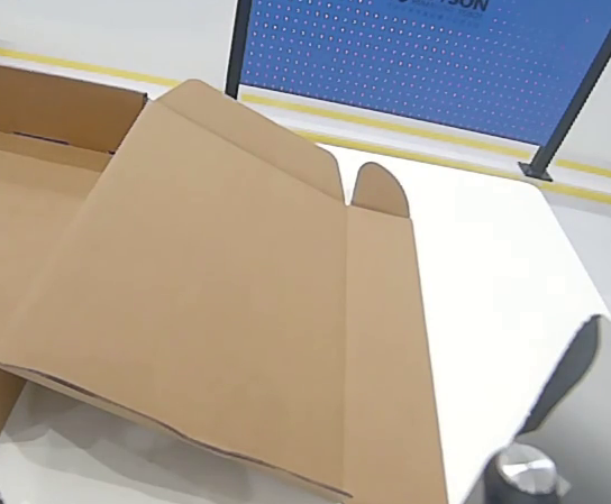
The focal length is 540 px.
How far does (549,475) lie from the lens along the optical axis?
79mm

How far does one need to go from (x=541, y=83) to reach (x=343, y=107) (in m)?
0.825

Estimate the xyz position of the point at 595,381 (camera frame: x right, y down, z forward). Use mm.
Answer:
(48, 21, 91)

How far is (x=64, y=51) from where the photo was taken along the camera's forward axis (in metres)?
2.391

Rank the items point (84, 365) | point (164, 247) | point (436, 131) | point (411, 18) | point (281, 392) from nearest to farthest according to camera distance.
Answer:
1. point (84, 365)
2. point (281, 392)
3. point (164, 247)
4. point (411, 18)
5. point (436, 131)

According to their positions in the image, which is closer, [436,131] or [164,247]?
[164,247]

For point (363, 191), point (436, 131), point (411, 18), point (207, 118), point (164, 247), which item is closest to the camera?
point (164, 247)

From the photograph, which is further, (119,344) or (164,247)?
(164,247)

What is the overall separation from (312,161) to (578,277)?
27.2cm

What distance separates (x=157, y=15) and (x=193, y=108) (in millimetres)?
2068

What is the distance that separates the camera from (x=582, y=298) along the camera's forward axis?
508 mm

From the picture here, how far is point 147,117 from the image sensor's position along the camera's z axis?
1.476 ft

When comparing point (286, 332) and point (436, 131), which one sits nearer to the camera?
point (286, 332)

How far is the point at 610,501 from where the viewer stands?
0.272ft

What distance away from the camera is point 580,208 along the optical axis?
240.3 cm

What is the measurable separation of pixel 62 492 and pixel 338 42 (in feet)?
7.721

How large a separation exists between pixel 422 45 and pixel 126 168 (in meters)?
2.223

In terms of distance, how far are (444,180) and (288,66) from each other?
6.474ft

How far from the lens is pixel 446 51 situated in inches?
94.30

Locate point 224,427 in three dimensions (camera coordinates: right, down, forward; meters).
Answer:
(-0.041, 0.090, 0.269)

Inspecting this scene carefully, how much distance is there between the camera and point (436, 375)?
39.3cm

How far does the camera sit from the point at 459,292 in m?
0.475

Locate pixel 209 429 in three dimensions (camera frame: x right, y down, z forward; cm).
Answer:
(-4.8, 9.0, 26.3)
